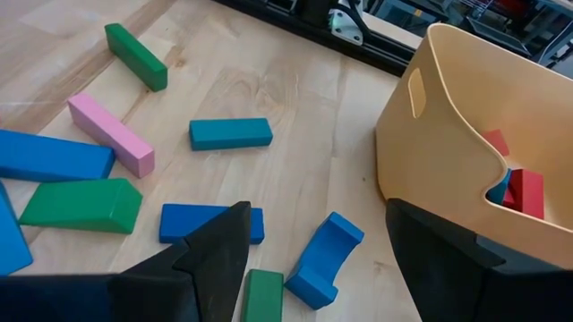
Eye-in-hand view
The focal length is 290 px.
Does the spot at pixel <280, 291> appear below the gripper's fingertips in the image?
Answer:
yes
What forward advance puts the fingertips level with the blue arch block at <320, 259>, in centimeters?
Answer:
approx. 8.0cm
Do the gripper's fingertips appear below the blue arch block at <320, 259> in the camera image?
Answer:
no
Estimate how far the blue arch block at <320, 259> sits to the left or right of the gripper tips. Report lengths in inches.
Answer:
0.5in to the right
